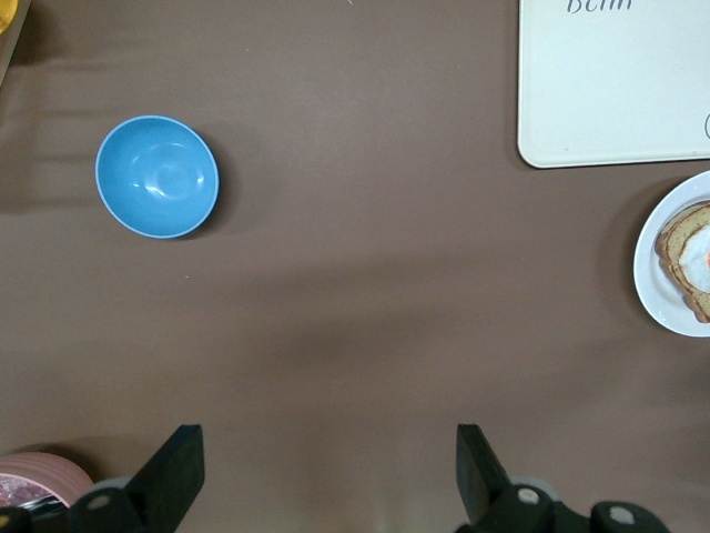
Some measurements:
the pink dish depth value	20.5 inches
